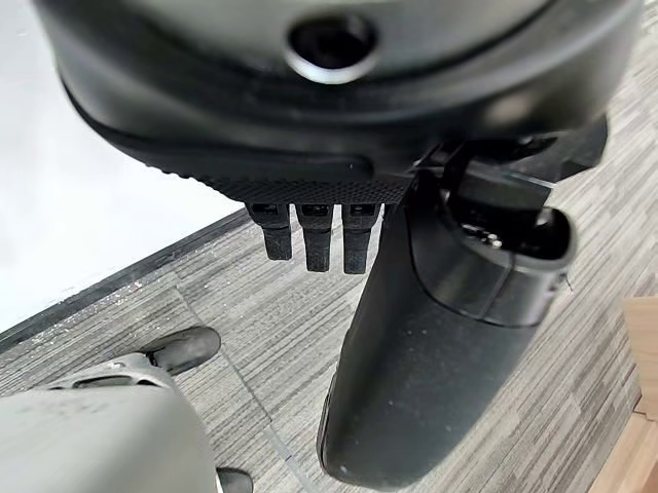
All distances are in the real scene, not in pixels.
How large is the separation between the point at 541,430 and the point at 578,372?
0.264 meters

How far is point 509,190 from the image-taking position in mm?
52

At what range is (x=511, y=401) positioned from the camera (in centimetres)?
87.9

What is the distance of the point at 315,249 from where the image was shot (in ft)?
0.547

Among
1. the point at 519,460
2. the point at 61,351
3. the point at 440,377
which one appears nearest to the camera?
the point at 440,377

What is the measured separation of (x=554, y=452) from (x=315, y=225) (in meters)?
1.219

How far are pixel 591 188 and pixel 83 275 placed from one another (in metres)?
1.543

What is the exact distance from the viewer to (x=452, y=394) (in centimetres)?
6.2

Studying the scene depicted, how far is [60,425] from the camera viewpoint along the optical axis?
0.151 metres

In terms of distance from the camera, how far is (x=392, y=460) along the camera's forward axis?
2.90 inches

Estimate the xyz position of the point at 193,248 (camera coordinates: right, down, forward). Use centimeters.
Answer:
(-27.7, -1.9, 57.9)

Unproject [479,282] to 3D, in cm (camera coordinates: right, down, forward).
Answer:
(2.2, 0.4, 5.1)

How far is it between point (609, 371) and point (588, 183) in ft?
2.260

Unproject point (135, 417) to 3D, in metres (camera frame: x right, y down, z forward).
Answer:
(-0.109, 0.084, 0.163)

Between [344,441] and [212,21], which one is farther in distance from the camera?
[344,441]

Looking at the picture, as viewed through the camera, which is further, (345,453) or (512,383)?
(512,383)

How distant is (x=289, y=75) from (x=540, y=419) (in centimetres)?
118.8

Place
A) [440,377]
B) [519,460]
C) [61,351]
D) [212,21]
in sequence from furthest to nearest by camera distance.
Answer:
1. [519,460]
2. [61,351]
3. [440,377]
4. [212,21]

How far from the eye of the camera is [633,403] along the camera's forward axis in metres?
1.057

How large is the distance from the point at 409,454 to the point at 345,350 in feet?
0.089

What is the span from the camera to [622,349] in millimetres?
1099

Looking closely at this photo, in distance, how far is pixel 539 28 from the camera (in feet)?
0.118

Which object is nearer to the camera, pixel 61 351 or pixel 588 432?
pixel 61 351
